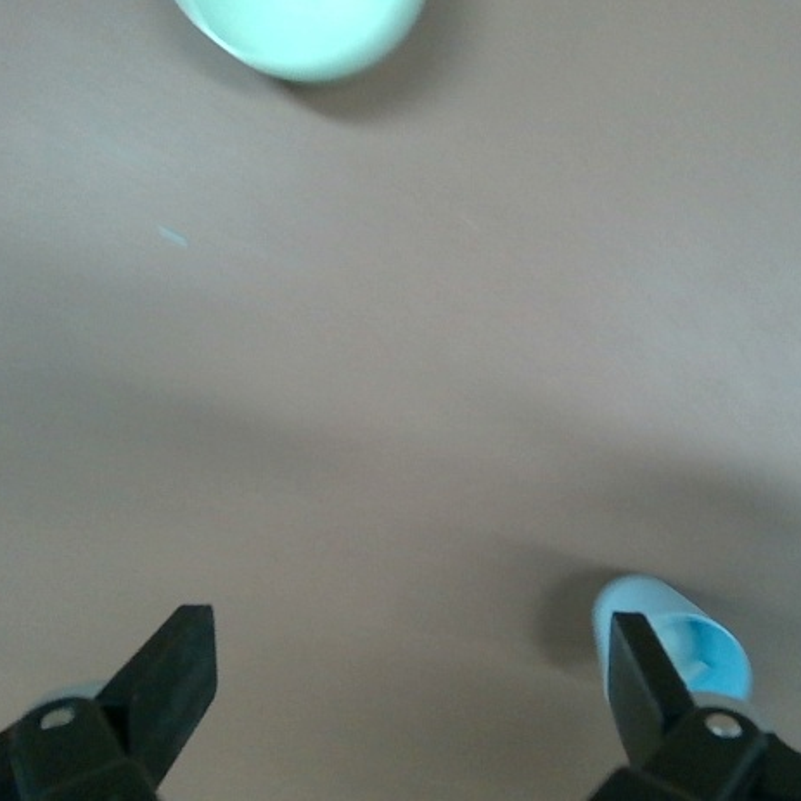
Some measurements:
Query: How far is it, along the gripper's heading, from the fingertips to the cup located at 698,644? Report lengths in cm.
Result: Something like 24.8 cm.
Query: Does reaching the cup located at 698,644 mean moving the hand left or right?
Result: That's right.
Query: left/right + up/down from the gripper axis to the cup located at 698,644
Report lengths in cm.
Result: Move 16.3 cm to the right and 11.9 cm down.
